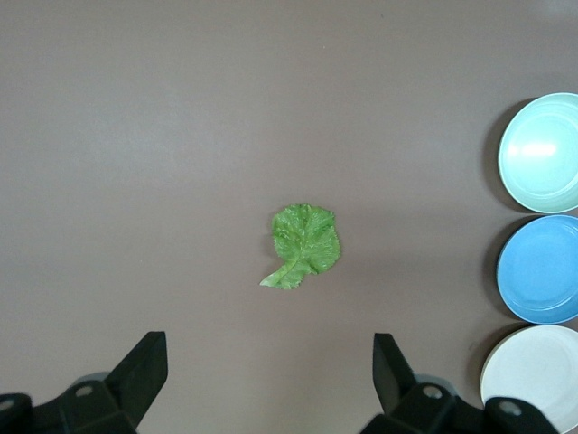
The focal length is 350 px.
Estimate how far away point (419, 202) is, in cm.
61.2
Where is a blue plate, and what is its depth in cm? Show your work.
Pixel: (538, 258)
Endpoints: (537, 219), (537, 323)
Apparent size = 323 - 219 = 104 px
Real size ≈ 19.0 cm
Distance from the camera = focal length · real size / apparent size = 350 · 19.0 / 104 = 63.9 cm
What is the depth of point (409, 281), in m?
0.629
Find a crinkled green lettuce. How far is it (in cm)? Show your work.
Pixel: (305, 240)
Endpoints: (296, 286), (312, 206)
Apparent size = √((312 - 296)² + (286 - 206)²) = 82 px
Real size ≈ 14.3 cm
Distance from the camera = focal length · real size / apparent size = 350 · 14.3 / 82 = 61.0 cm
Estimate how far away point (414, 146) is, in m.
0.599
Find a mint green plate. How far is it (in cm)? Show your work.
Pixel: (538, 145)
Endpoints: (538, 99), (538, 211)
Apparent size = 211 - 99 = 112 px
Real size ≈ 18.8 cm
Distance from the camera = focal length · real size / apparent size = 350 · 18.8 / 112 = 58.8 cm
